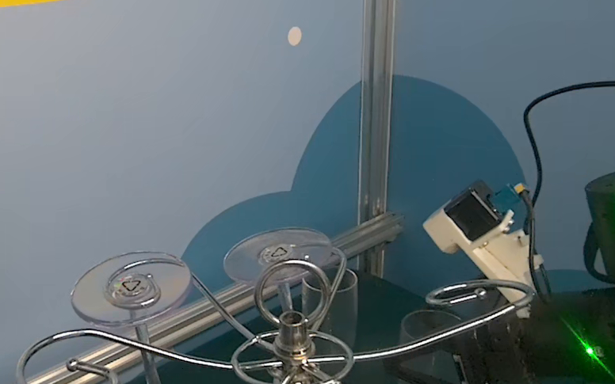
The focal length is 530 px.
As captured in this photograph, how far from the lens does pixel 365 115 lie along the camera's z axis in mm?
944

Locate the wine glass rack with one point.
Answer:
(290,348)

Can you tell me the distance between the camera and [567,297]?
1.345 feet

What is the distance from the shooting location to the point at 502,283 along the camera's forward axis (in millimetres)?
397

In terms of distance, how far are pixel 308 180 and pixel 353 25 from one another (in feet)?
0.763

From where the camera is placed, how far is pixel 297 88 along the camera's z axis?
0.825m

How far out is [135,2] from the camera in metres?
0.597

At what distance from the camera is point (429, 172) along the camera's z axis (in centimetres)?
93.3

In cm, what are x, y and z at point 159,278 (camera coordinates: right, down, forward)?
(-8.8, 4.9, 30.1)

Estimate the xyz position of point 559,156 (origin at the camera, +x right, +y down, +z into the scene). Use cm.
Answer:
(30.8, -3.9, 80.5)

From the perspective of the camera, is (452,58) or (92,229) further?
(452,58)

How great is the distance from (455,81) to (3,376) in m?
0.729

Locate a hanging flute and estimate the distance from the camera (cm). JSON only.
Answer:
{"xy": [133, 287], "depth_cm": 28.9}

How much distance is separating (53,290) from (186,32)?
1.120 ft

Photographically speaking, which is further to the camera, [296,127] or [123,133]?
[296,127]

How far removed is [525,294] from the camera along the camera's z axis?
396 millimetres

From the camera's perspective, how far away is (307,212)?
90.9 centimetres

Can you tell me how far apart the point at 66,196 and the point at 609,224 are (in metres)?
0.501
